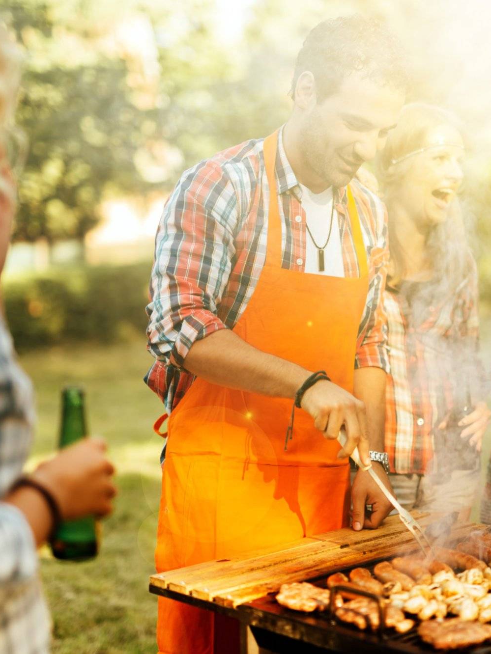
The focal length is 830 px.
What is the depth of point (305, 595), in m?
2.203
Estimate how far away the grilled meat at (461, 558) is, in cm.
268.4
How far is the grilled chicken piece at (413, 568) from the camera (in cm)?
259.2
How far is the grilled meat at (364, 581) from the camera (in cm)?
242.4
